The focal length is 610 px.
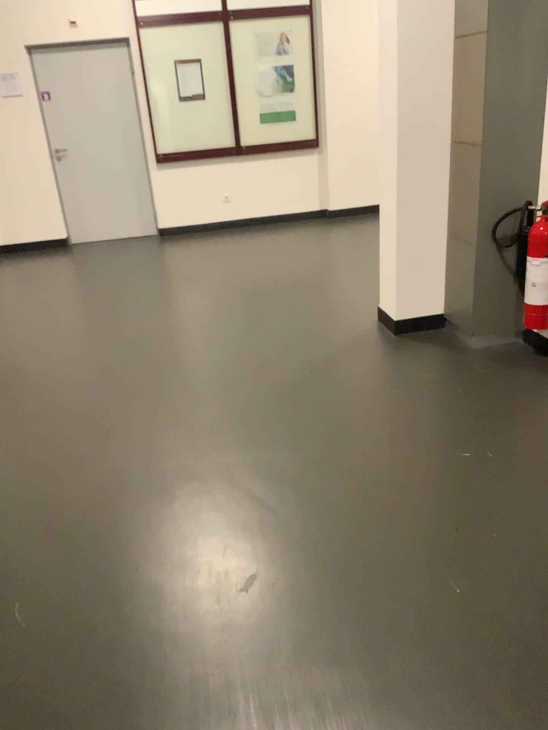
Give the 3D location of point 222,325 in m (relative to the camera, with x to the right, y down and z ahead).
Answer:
(-0.33, -0.21, 4.03)

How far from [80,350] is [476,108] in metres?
2.69

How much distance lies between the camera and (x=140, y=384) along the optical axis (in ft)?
10.9

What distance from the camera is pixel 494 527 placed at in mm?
2062

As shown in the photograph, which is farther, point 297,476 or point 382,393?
point 382,393

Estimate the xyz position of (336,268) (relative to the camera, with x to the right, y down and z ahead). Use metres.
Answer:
(0.52, -0.73, 5.00)

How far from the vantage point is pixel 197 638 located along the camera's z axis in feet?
5.72

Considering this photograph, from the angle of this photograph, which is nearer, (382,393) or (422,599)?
(422,599)

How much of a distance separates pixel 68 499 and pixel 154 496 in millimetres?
345

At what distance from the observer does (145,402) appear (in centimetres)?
314

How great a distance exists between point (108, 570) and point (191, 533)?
304 millimetres

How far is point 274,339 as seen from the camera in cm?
374

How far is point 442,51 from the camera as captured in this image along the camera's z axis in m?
3.09

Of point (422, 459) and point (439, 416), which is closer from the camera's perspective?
point (422, 459)

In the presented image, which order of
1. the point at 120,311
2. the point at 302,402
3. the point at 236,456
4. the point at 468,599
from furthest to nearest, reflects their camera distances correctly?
1. the point at 120,311
2. the point at 302,402
3. the point at 236,456
4. the point at 468,599

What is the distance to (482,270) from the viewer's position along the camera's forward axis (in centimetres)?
332

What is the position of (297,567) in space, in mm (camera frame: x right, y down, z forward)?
(78, 679, 1968)

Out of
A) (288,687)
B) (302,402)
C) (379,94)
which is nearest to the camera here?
(288,687)

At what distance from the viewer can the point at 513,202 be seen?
123 inches

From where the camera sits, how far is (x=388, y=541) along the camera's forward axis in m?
2.05

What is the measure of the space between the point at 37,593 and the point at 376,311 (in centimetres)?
280

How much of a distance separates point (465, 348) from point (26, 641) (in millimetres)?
2599

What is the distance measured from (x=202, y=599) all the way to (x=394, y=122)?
105 inches
